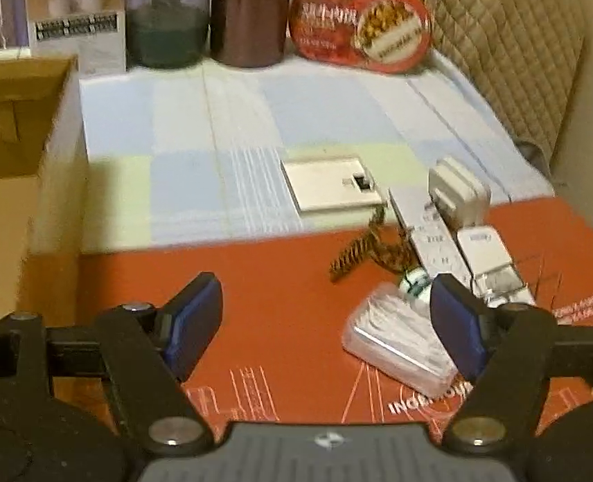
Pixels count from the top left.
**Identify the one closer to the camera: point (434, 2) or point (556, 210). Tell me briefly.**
Point (556, 210) is closer.

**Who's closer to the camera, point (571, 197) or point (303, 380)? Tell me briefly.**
That's point (303, 380).

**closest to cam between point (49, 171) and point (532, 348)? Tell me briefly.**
It's point (532, 348).

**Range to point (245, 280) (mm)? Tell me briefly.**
416 millimetres or so.

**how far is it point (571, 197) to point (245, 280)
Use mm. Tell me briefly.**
Somewhere around 955 millimetres.

